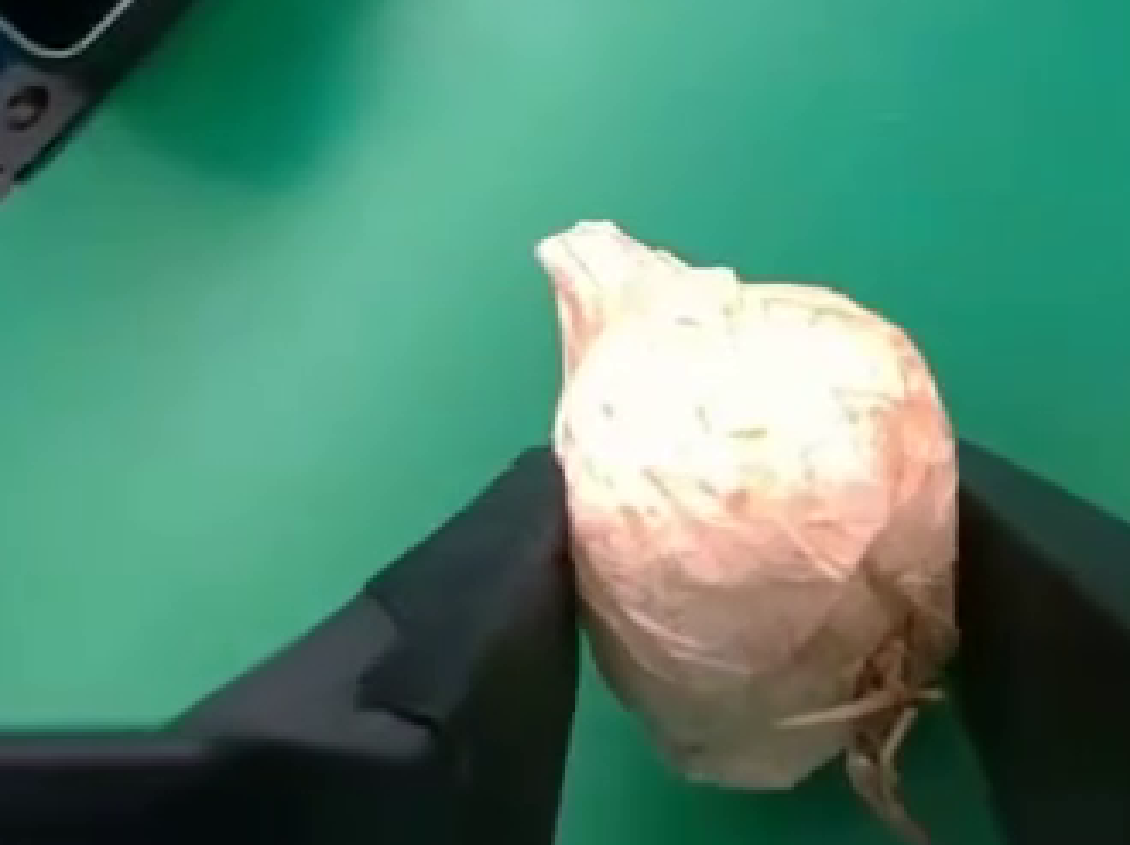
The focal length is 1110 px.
- the pale garlic bulb at pixel (755,449) breadth: 3.1 cm
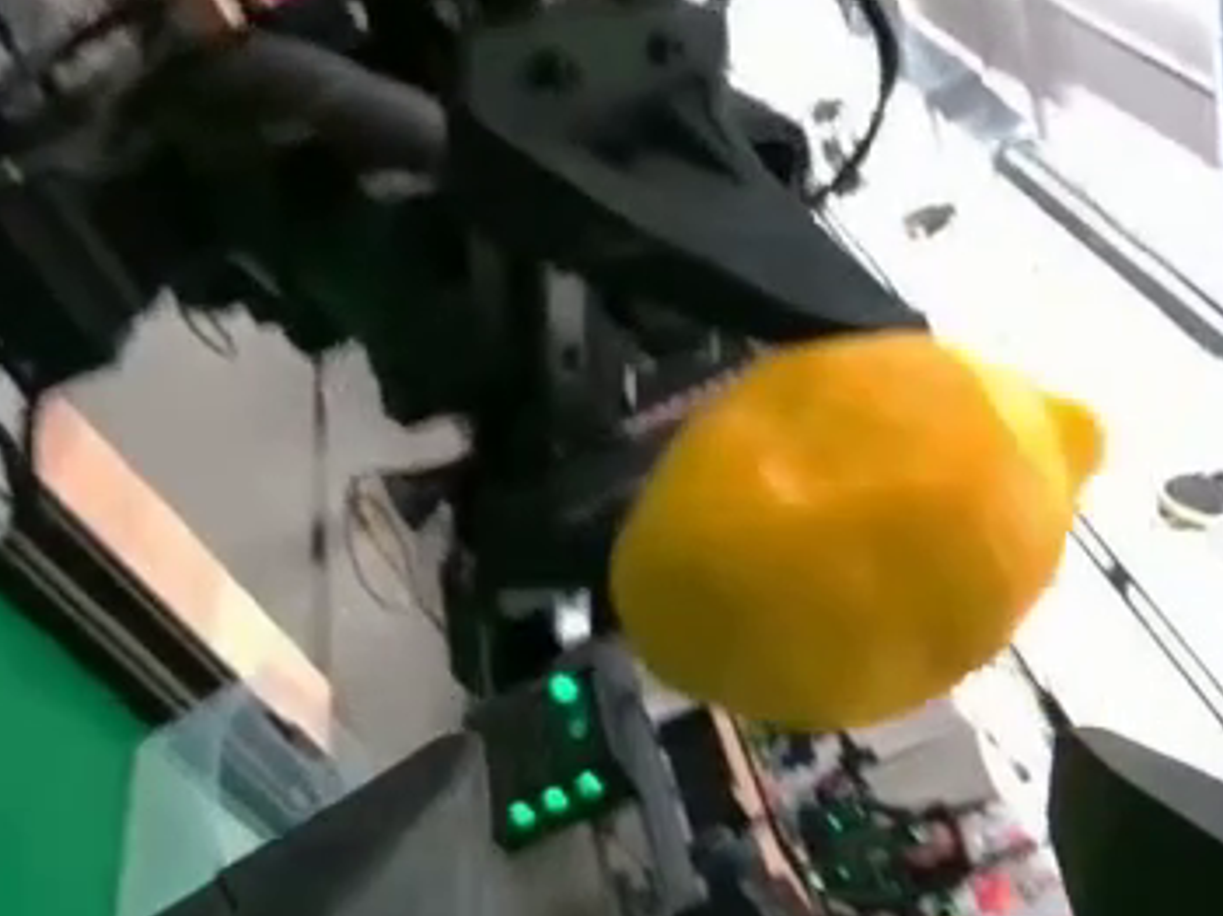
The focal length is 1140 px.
- the yellow lemon at pixel (850,515) breadth: 5.1 cm
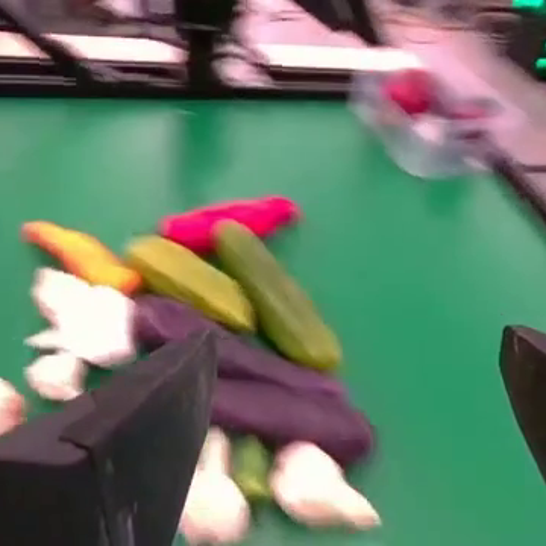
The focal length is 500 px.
- the green cucumber at pixel (294,326) breadth: 4.3 cm
